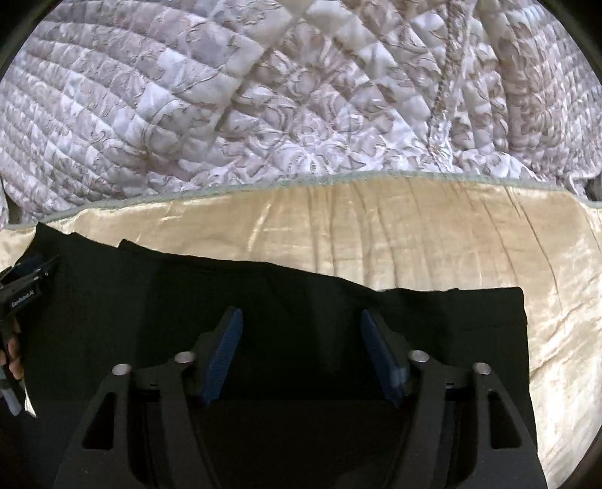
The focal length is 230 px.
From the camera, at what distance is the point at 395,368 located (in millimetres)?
67

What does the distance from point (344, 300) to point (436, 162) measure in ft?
0.620

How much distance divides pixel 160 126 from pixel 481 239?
0.274 metres

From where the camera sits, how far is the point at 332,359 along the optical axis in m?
0.098

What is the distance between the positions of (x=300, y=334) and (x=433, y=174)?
0.161 meters

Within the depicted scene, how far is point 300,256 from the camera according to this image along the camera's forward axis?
0.136 meters

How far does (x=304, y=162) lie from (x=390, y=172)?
8.3cm

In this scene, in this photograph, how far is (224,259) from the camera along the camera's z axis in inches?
5.48

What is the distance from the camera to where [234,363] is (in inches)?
3.89

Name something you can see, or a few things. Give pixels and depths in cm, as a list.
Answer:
- shiny cream cloth (395,233): 13.5 cm
- black pants (301,297): 11.7 cm

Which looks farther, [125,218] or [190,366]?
[125,218]

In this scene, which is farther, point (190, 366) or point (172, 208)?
point (172, 208)

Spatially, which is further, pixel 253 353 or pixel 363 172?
pixel 363 172

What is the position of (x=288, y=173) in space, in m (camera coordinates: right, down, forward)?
(-0.010, -0.072, 0.205)

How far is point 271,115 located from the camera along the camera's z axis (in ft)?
0.597

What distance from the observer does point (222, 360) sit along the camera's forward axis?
0.082m

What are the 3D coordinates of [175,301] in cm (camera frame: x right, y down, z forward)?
(-7.2, 2.9, 11.9)

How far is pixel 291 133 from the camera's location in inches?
7.86
